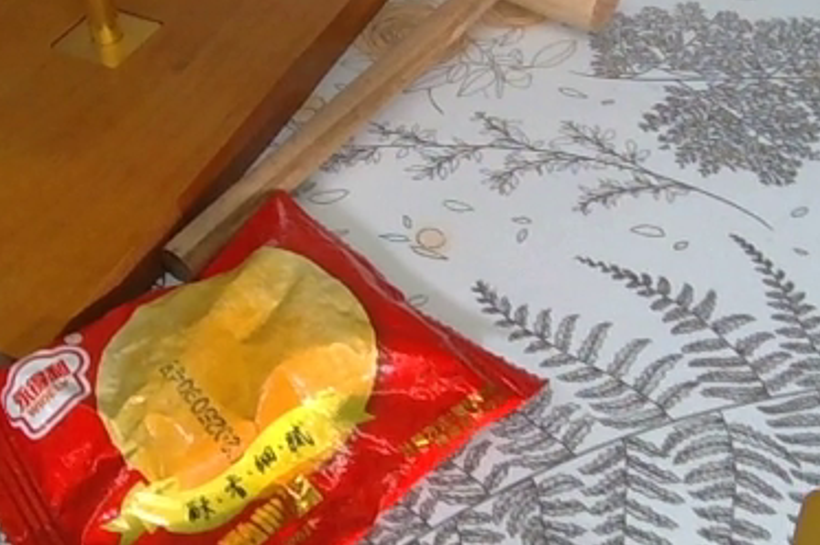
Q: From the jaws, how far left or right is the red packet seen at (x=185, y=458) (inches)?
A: 1.4 left
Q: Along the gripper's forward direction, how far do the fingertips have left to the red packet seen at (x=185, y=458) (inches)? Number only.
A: 2.6
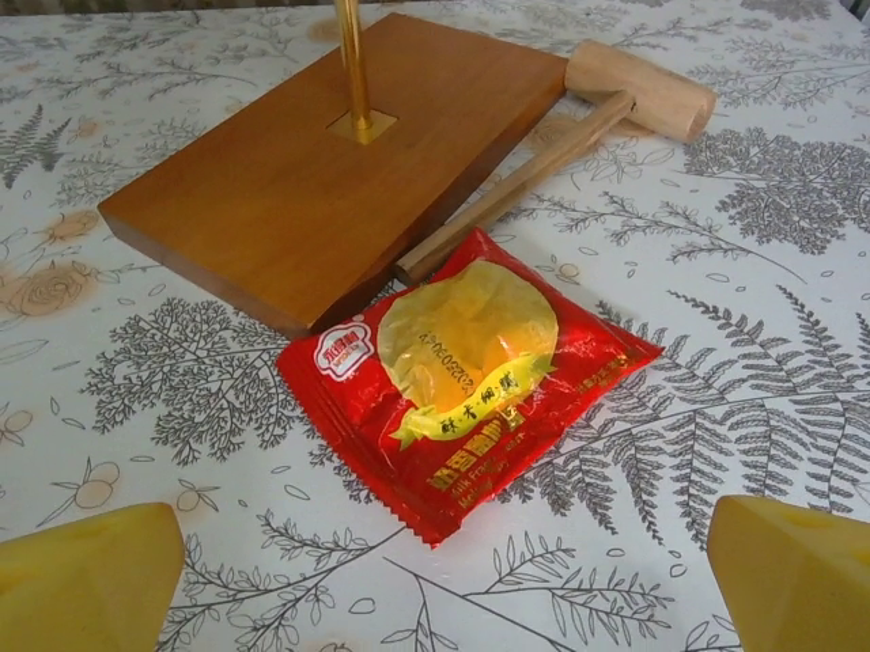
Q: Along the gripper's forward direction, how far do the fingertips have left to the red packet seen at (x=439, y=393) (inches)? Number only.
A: 2.8
